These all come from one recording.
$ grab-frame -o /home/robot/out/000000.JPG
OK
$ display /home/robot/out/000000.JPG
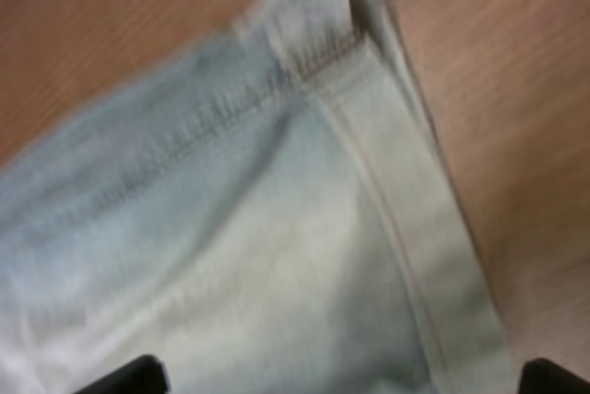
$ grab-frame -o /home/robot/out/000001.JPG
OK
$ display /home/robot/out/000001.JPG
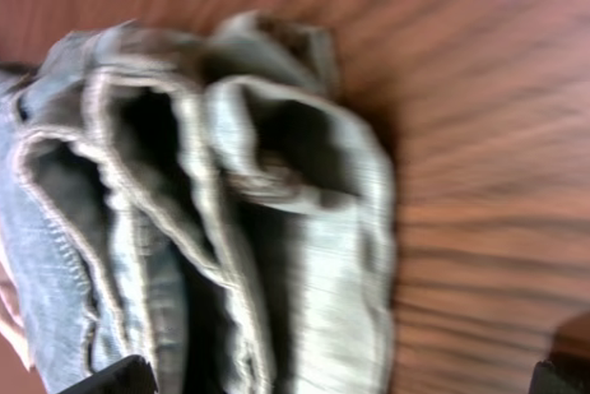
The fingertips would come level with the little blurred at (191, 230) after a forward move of 3.9 centimetres.
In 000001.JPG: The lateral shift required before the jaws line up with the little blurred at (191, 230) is 4.5 centimetres to the left.
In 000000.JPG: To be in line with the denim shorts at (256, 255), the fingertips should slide 4.7 centimetres to the left.
